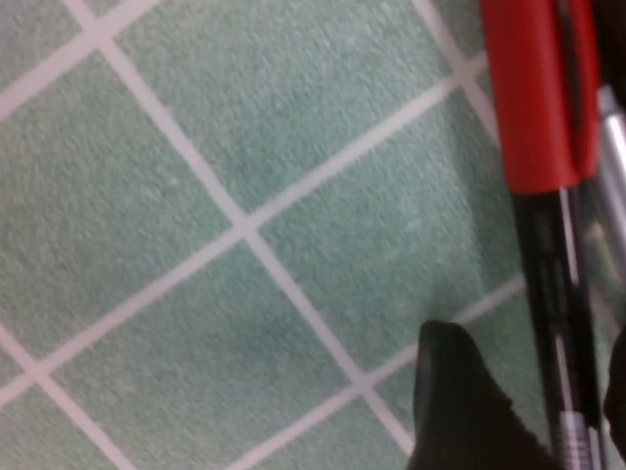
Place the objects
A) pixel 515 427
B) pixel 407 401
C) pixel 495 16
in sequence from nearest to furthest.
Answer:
pixel 515 427 < pixel 495 16 < pixel 407 401

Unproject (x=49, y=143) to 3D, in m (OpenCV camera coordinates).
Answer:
(-0.045, -0.016, 0.106)

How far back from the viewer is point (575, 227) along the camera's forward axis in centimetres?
10.7

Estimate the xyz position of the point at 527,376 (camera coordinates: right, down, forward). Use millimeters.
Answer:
(42, 28, 123)

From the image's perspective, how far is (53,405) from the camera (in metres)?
0.117

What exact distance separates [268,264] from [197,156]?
0.076 feet

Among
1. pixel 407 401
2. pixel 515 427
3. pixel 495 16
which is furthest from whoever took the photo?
pixel 407 401

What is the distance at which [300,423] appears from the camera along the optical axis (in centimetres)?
12.2

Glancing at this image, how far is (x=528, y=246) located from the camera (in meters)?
0.110

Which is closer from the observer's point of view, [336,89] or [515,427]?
[515,427]

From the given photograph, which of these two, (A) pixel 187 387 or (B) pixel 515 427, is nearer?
(B) pixel 515 427

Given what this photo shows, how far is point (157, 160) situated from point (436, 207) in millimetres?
51

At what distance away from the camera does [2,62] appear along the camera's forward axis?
0.102 meters

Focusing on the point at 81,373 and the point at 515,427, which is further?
the point at 81,373

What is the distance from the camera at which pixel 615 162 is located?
0.109 metres

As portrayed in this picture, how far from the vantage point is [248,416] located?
12.0cm

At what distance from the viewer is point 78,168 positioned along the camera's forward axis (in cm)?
10.7

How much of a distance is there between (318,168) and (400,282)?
2.7 centimetres

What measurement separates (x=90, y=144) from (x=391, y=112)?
5.2 centimetres

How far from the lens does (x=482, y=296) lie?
0.119 meters

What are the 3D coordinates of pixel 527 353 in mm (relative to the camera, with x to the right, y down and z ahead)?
(42, 23, 122)

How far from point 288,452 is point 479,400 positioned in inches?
2.03

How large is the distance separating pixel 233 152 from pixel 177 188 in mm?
12
